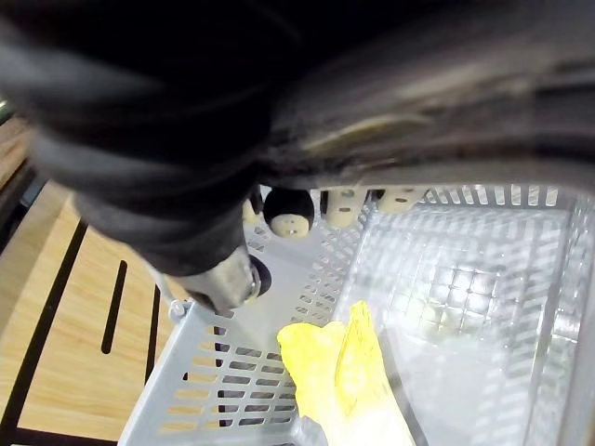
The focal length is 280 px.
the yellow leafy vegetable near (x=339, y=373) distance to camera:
9.7 in
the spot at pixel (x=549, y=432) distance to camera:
6.9 in
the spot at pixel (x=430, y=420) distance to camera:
9.5 in
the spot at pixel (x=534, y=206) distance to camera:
10.4 in
